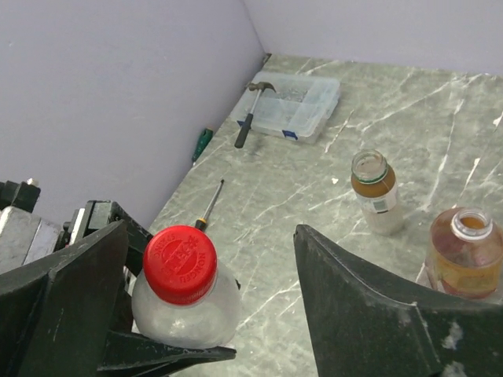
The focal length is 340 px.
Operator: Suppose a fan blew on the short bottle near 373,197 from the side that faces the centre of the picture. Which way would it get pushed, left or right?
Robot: Right
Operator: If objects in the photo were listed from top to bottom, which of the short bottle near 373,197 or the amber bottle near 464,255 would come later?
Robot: The amber bottle
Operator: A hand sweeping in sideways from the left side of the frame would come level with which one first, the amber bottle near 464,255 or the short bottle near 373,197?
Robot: The short bottle
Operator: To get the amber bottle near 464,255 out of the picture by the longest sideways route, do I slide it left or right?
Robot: Left
